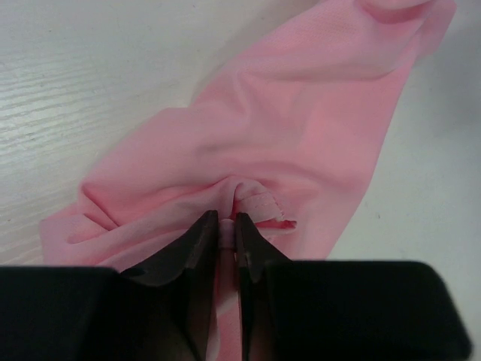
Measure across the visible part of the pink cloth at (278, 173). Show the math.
Real size ~ 13.0 cm
Edge pixels: (212, 81), (332, 246)
Size in pixels = sqrt((332 - 212)**2 + (246 - 81)**2) = 204 px
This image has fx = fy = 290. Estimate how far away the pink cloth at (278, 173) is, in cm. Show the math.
Distance = focal length * real size / size in pixels = 290 * 13.0 / 204 = 18.5 cm
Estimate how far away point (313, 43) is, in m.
0.160
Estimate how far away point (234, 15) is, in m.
0.173
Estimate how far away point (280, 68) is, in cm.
15.8
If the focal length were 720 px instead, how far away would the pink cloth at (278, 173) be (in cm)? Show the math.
Distance = focal length * real size / size in pixels = 720 * 13.0 / 204 = 45.9 cm
